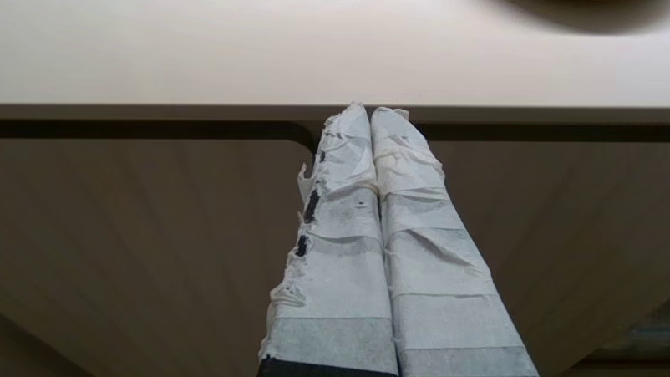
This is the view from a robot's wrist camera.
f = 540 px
### How far from the camera would you say the spot at x=609, y=100 is?
(A) 0.175 m
(B) 0.088 m
(C) 0.350 m
(D) 0.044 m
(C) 0.350 m

### the depth at the spot at x=113, y=122?
(A) 0.369 m
(B) 0.200 m
(A) 0.369 m

### whats closer to the camera the spot at x=540, y=83 or the spot at x=131, y=181
(A) the spot at x=540, y=83
(B) the spot at x=131, y=181
(A) the spot at x=540, y=83

